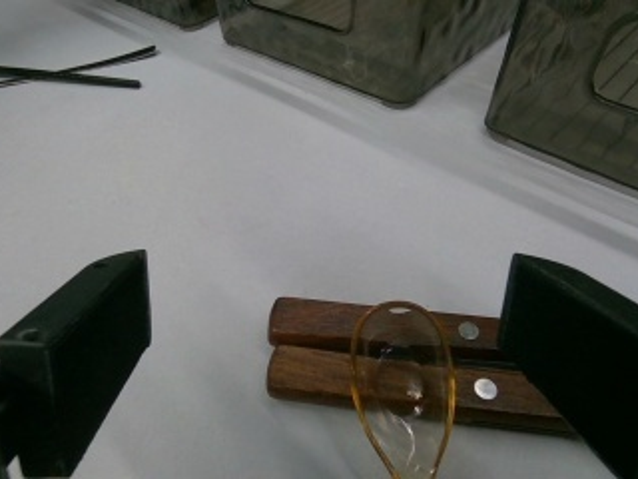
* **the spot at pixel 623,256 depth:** 161 mm
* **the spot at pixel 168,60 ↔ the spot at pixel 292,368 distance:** 237 mm
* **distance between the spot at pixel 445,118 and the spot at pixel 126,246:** 162 mm
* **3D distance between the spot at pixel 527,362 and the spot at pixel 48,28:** 408 mm
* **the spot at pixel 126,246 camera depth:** 177 mm
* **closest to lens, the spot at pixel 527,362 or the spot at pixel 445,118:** The spot at pixel 527,362
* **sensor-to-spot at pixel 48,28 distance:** 333 mm
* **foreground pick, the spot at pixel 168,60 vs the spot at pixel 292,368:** The spot at pixel 292,368
